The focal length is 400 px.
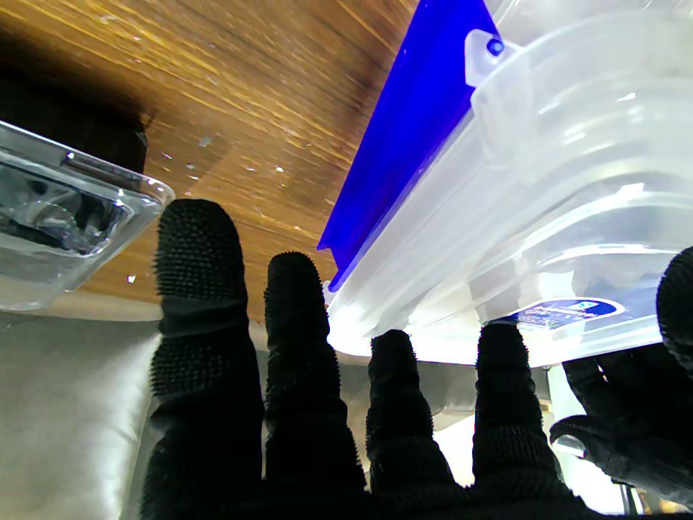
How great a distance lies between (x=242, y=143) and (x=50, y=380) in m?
0.348

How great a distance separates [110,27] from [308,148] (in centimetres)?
7.3

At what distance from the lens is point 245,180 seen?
0.188m

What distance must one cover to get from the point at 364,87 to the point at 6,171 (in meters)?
0.116

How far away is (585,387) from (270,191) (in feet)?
0.708

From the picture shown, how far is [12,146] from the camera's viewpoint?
12.8 centimetres

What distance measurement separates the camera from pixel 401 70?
0.408 feet

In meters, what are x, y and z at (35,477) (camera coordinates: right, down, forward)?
(-0.258, 0.180, 0.349)

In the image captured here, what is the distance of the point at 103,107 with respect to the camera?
0.151 meters

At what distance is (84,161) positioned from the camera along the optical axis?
137 millimetres

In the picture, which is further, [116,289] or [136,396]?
[136,396]

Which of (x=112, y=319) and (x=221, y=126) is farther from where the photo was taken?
(x=112, y=319)

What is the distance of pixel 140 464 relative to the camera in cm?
39.7

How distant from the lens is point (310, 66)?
0.128 metres

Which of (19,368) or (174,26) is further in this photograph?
(19,368)

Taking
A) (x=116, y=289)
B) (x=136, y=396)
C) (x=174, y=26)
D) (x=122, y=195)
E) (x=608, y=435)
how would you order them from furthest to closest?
(x=136, y=396)
(x=116, y=289)
(x=608, y=435)
(x=122, y=195)
(x=174, y=26)

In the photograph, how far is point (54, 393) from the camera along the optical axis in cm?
37.8

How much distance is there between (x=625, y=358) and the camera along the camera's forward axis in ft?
0.732

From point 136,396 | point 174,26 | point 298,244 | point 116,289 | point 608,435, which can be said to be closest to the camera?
point 174,26

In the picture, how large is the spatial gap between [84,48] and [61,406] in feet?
1.189

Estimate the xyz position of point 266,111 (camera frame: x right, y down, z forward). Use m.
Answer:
(-0.029, -0.054, 0.147)

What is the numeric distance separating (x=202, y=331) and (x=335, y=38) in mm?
95

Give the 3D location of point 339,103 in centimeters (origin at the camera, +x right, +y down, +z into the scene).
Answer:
(-0.2, -5.6, 14.2)
